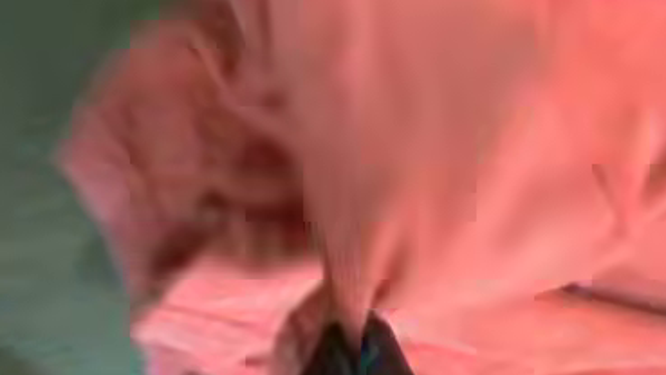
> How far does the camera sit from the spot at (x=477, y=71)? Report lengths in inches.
The camera is 7 inches from the spot at (x=477, y=71).
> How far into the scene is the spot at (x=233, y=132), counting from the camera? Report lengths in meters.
Close to 0.19 meters.
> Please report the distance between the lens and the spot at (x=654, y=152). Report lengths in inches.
Around 8 inches.
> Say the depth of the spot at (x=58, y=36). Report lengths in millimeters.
197 millimeters, roughly.
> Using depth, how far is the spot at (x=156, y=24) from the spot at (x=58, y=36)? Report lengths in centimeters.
It's about 3 centimeters.
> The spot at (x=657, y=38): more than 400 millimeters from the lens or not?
no
